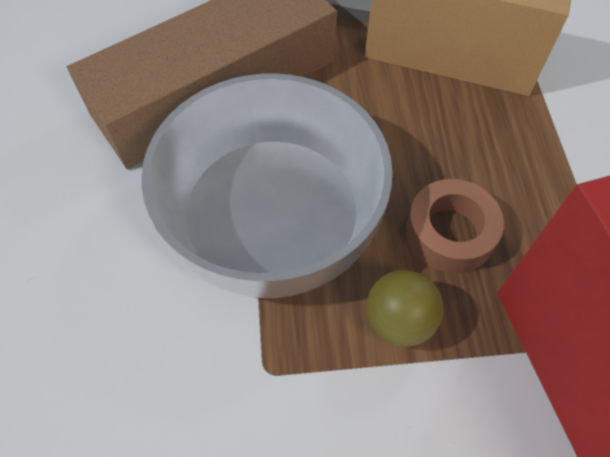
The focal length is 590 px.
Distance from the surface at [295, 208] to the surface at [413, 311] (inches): 4.2 inches
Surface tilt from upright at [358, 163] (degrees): 21 degrees
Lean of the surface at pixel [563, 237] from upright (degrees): 0 degrees
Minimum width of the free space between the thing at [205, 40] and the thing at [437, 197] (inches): 5.0 inches
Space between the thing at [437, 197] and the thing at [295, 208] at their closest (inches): 0.7 inches
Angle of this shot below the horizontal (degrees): 61 degrees
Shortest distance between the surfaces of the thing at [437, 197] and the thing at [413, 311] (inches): 0.8 inches
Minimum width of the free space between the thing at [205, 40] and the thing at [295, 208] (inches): 0.4 inches
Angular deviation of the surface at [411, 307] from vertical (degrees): 70 degrees
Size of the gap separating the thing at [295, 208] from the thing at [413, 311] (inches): 0.6 inches
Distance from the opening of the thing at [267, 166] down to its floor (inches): 1.8 inches
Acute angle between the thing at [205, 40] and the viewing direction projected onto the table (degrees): 55 degrees
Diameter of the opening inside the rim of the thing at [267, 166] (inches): 5.0 inches
